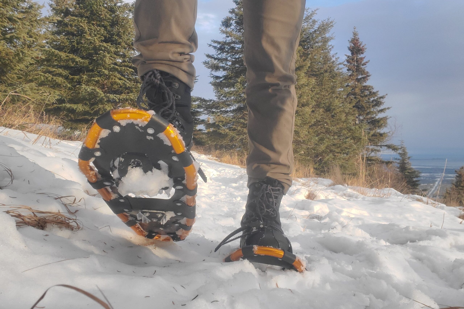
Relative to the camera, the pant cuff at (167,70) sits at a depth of 0.793 meters.
